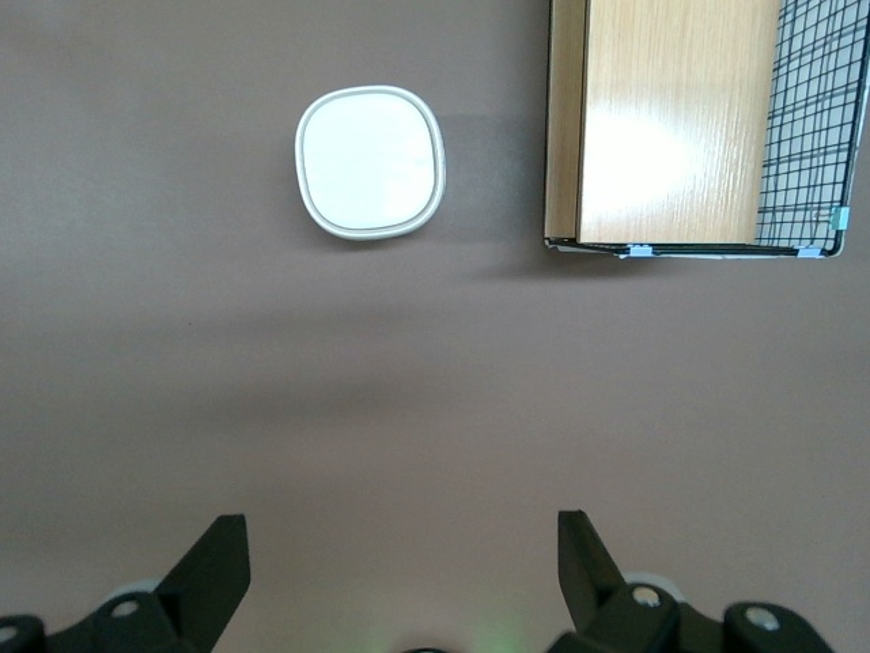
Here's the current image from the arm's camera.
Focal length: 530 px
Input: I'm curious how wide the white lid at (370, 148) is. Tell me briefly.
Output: Somewhere near 131 mm.
